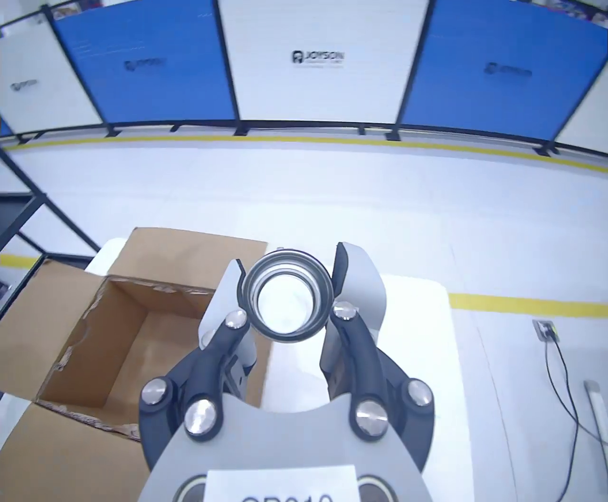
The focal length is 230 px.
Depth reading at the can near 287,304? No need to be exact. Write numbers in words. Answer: ten centimetres
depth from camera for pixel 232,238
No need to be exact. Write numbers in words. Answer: forty-six centimetres
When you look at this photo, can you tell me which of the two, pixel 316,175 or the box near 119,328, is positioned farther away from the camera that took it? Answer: pixel 316,175
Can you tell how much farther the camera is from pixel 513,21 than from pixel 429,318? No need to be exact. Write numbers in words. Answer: eighty-four centimetres
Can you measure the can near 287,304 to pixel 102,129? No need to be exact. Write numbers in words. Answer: three hundred thirty-seven centimetres
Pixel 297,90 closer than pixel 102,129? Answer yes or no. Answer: yes
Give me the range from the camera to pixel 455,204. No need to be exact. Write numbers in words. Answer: one hundred sixty-four centimetres
